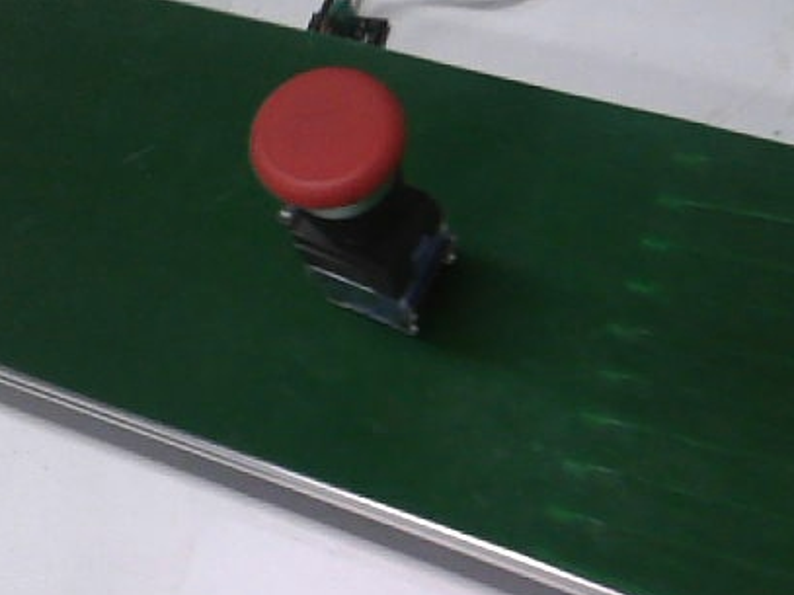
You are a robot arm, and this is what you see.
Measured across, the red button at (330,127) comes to 0.03 m.
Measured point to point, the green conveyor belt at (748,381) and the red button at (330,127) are 0.13 m apart.
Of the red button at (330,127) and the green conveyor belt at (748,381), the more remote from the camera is the green conveyor belt.
